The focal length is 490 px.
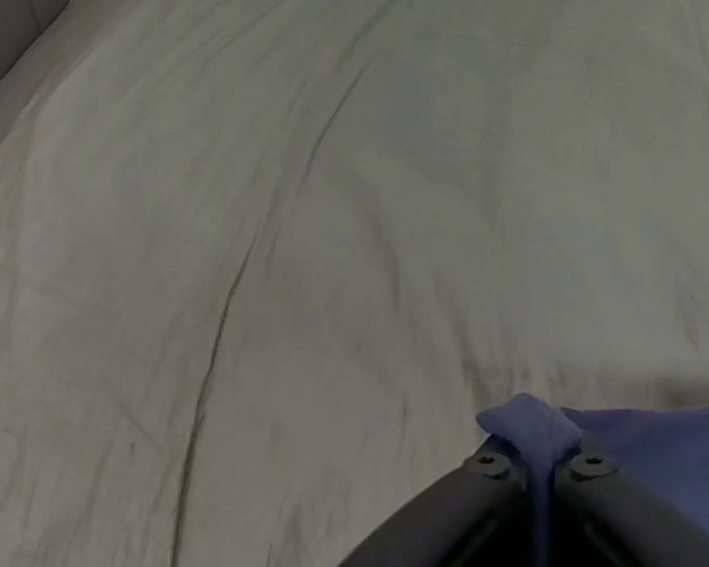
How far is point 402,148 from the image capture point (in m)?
0.306

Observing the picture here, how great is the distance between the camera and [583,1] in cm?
36.8

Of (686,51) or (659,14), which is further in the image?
(659,14)

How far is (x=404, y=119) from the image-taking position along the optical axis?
1.048ft

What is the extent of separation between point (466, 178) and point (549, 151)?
2.24 inches

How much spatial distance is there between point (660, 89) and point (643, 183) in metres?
0.105

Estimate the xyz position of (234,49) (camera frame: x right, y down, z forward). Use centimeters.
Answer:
(-12.3, -20.3, 42.0)

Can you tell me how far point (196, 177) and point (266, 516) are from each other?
0.727ft

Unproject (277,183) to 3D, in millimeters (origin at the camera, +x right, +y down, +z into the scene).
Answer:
(-51, -62, 314)

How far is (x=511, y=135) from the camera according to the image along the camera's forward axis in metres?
0.292

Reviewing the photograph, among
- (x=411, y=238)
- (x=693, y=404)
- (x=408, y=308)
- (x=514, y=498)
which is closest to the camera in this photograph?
(x=514, y=498)

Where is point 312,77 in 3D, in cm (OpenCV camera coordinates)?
(-4.1, -15.7, 36.9)

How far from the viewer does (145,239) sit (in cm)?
31.7

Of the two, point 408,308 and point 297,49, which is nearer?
point 408,308

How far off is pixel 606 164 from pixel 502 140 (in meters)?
0.068

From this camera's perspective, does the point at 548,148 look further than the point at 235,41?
No

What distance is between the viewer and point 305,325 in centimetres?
25.7

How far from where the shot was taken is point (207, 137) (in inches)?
14.05

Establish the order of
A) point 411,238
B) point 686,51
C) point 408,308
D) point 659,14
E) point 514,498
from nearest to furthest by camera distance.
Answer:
point 514,498, point 408,308, point 411,238, point 686,51, point 659,14

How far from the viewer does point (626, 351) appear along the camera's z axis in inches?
8.14

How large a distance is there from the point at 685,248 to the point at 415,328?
0.155m

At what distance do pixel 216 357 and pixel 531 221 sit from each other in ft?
0.610

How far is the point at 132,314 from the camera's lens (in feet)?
0.946
